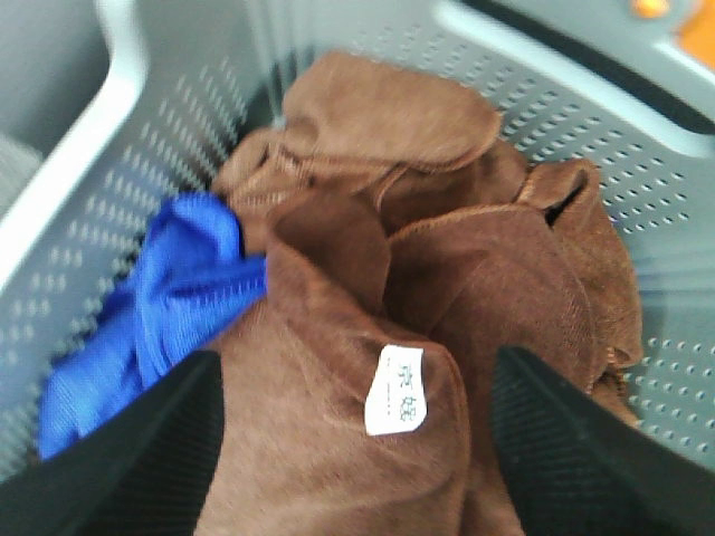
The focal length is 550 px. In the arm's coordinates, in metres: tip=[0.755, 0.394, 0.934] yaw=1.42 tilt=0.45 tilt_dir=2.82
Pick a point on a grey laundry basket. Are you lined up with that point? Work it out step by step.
Grey laundry basket: pixel (202, 72)
Going straight down, the gripper lands at: (331, 346)
Offset right in the picture ≈ -0.050 m
Offset up in the picture ≈ 0.101 m
Picture right, in the arm's axes = (cos(yaw), sin(yaw)) = (cos(1.42), sin(1.42)) = (0.150, 0.989)
Picture up, in the arm's axes = (-sin(yaw), cos(yaw)) = (-0.989, 0.150)
Move = offset right × picture right + offset up × picture up = -0.050 × (0.150, 0.989) + 0.101 × (-0.989, 0.150) = (-0.107, -0.034) m
Target = tip + move = (0.755, 0.394) + (-0.107, -0.034) = (0.648, 0.360) m
Distance to move = √((-0.107)² + (-0.034)²) = 0.112 m
Lined up (within 0.02 m)? 0.112 ≥ 0.02, so no
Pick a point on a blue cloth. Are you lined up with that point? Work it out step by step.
Blue cloth: pixel (192, 281)
Going straight down, the gripper lands at: (331, 346)
Offset right in the picture ≈ -0.057 m
Offset up in the picture ≈ 0.024 m
Picture right, in the arm's axes = (cos(yaw), sin(yaw)) = (cos(1.42), sin(1.42)) = (0.150, 0.989)
Picture up, in the arm's axes = (-sin(yaw), cos(yaw)) = (-0.989, 0.150)
Move = offset right × picture right + offset up × picture up = -0.057 × (0.150, 0.989) + 0.024 × (-0.989, 0.150) = (-0.032, -0.053) m
Target = tip + move = (0.755, 0.394) + (-0.032, -0.053) = (0.723, 0.341) m
Distance to move = √((-0.032)² + (-0.053)²) = 0.062 m
Lined up (within 0.02 m)? 0.062 ≥ 0.02, so no
